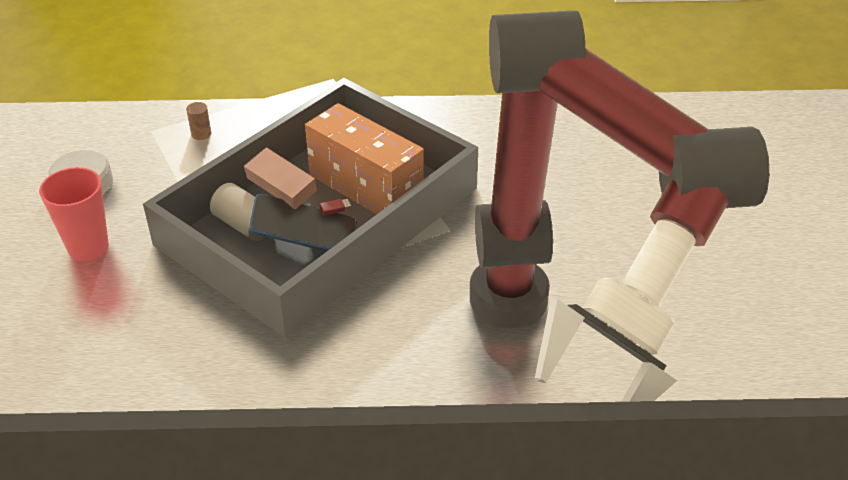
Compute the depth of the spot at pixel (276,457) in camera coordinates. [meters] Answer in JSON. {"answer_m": 0.95}
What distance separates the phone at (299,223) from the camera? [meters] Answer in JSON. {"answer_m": 1.43}
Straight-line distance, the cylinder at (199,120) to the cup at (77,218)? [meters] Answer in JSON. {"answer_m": 0.30}
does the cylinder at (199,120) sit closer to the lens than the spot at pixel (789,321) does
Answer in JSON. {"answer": false}
